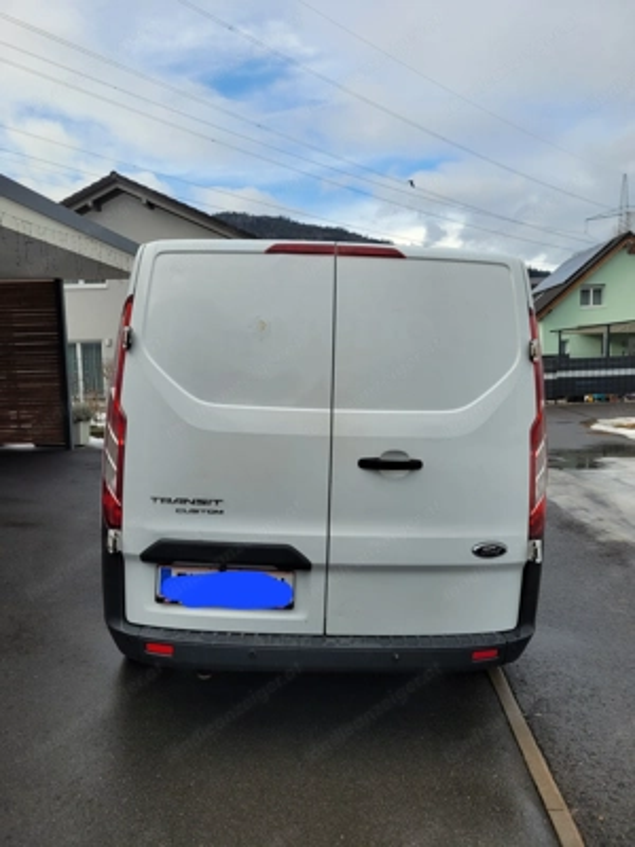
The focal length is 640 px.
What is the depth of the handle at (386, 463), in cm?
242.8
